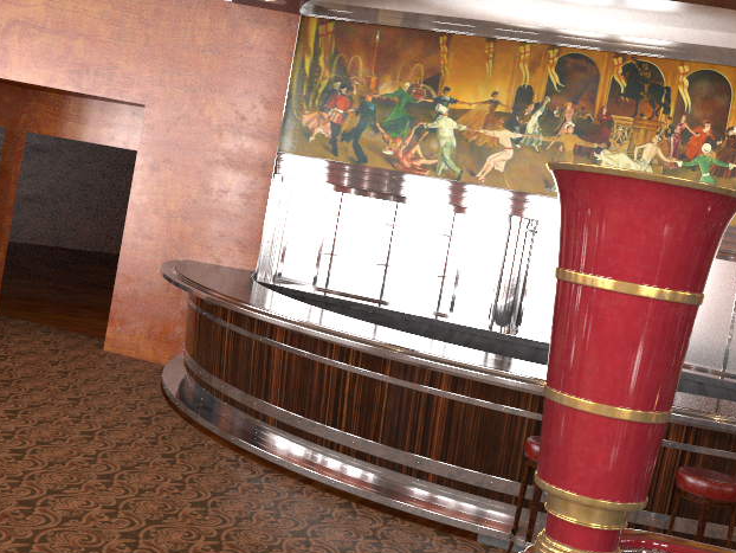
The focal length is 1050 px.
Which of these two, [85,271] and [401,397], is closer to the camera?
[401,397]

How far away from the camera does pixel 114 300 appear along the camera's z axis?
34.1 ft

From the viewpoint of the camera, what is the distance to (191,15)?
1008 centimetres

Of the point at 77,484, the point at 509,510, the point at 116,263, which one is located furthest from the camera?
the point at 116,263

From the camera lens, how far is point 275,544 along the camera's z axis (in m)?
5.69

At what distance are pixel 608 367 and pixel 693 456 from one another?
4.64m

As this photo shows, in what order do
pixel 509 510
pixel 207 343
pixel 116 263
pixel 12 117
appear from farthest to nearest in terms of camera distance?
pixel 116 263, pixel 12 117, pixel 207 343, pixel 509 510

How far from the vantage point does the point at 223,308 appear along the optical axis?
26.1ft

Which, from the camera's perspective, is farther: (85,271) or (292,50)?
(85,271)

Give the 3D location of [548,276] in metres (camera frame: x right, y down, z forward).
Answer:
(1.63, 0.00, 9.46)

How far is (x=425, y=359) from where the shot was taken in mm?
6319

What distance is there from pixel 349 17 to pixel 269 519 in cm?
533

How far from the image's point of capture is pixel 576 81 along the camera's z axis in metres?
9.15

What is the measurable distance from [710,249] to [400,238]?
26.3 ft

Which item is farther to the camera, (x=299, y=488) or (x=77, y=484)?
(x=299, y=488)

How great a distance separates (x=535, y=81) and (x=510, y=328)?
2.22 m

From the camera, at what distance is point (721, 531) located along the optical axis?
20.6 ft

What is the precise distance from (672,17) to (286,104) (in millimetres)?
3653

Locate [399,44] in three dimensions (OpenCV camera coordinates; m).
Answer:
(0.29, -2.16, 9.69)

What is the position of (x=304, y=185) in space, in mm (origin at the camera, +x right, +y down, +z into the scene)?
(-618, -891, 10224)

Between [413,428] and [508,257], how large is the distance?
3087 mm

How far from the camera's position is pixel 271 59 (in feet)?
32.7

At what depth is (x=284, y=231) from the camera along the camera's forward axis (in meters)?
10.3
